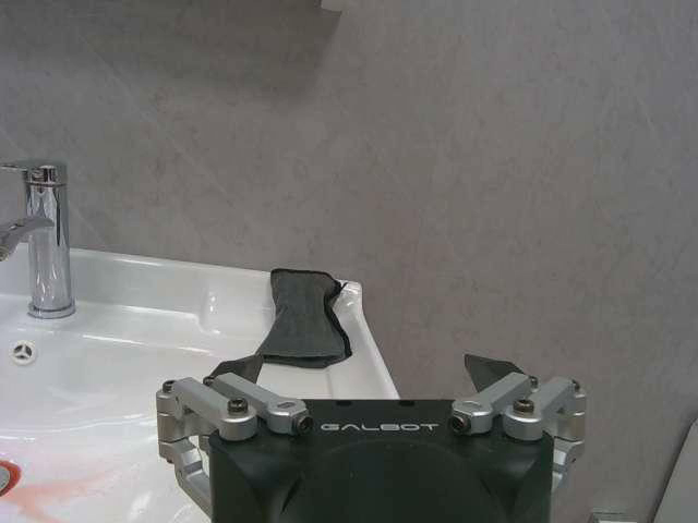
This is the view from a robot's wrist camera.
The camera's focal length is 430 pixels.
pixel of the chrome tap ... (44, 241)
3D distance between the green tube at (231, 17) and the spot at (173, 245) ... no green tube visible
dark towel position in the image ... (303, 320)
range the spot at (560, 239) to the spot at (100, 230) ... 26.4 inches
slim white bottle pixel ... no slim white bottle visible
